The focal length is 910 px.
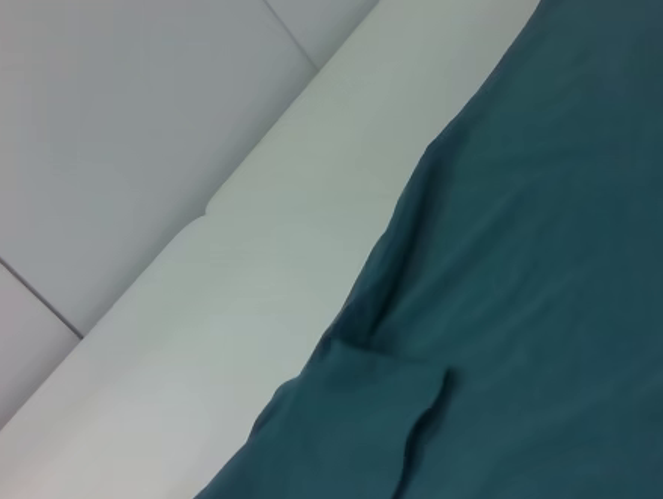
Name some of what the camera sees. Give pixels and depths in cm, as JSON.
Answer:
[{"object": "pale tiled floor", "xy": [52, 49], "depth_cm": 82.6}]

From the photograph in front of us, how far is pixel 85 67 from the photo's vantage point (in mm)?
844

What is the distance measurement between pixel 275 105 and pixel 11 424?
0.409 metres

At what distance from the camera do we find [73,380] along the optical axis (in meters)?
0.781

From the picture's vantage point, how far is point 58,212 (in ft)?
2.753

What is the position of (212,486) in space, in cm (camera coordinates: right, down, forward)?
(-6.4, 12.6, 49.2)

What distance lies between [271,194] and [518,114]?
26.6 centimetres

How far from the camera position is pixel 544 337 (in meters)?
0.428

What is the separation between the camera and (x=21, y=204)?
0.821 meters

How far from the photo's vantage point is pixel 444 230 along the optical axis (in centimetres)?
55.5

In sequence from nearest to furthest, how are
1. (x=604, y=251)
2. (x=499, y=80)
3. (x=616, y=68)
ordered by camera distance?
(x=604, y=251) < (x=616, y=68) < (x=499, y=80)

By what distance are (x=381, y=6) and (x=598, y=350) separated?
681 millimetres

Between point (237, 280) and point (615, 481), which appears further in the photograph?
point (237, 280)

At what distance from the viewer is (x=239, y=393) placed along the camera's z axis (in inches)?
22.81

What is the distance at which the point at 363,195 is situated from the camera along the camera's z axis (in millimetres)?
674

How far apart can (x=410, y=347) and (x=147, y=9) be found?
52.6 cm

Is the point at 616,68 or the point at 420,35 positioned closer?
the point at 616,68

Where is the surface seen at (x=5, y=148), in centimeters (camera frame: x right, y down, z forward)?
(-29.0, -8.9, 80.9)
